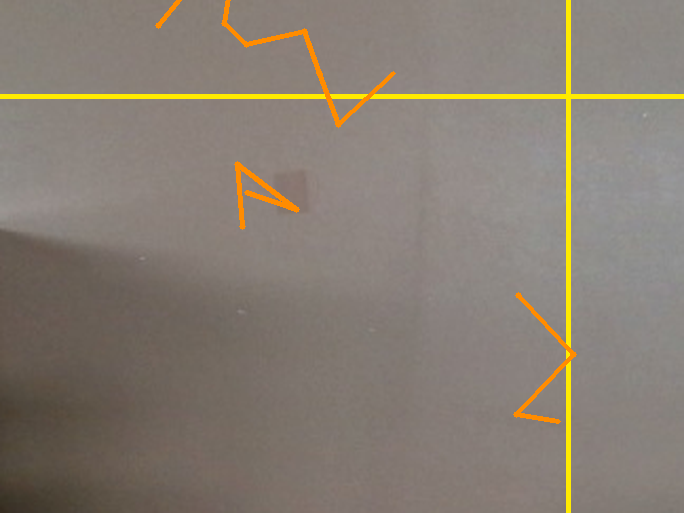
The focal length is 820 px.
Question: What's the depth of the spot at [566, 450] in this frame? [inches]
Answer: Depth: 24.4 in.

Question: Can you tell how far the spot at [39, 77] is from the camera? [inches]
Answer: It's about 23.3 in away.

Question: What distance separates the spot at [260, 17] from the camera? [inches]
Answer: Looks like 23.8 in.

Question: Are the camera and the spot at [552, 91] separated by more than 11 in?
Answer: Yes.

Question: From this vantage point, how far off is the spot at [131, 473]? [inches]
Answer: Somewhere near 23.4 in.

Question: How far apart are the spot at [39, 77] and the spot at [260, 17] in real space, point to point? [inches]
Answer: Approximately 6.5 in.

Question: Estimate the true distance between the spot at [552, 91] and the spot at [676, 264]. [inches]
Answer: Straight line: 6.2 in.

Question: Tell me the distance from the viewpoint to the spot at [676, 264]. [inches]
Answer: Roughly 24.7 in.

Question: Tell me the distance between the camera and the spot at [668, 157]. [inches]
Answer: 24.7 in or so.

